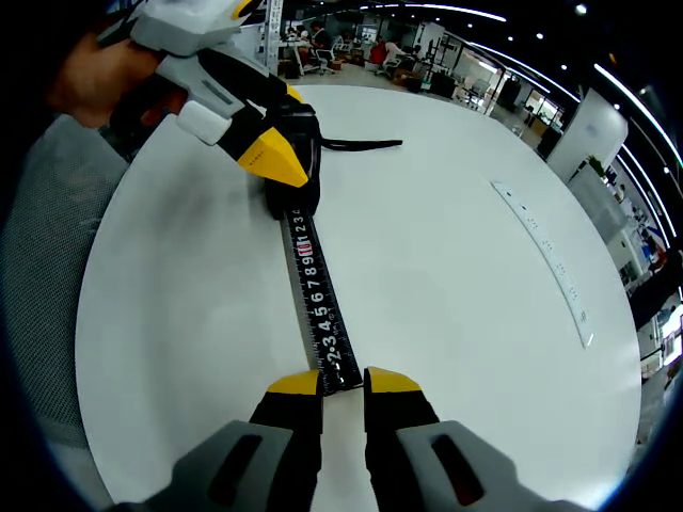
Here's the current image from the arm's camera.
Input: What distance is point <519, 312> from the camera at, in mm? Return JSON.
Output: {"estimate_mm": 173}
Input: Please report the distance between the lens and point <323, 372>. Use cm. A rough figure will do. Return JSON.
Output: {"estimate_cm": 12}
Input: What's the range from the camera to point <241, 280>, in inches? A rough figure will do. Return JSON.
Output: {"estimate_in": 6}
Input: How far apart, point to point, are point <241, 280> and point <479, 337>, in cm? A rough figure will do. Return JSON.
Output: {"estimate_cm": 19}
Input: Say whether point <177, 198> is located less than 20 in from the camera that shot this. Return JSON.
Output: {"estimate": true}
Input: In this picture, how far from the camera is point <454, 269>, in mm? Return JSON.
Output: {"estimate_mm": 187}
